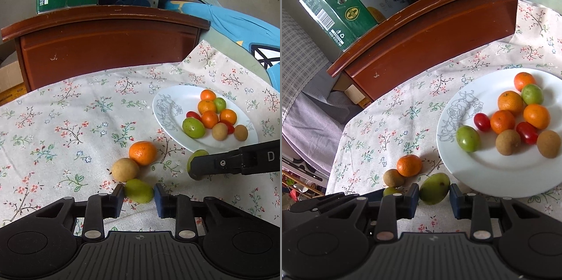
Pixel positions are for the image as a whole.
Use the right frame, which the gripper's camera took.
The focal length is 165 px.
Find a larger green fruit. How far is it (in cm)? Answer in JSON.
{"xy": [435, 188], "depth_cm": 13.8}
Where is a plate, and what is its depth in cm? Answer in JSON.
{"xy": [502, 183], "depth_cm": 15.2}
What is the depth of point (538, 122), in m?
0.149
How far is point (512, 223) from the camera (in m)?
0.061
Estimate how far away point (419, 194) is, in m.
0.140
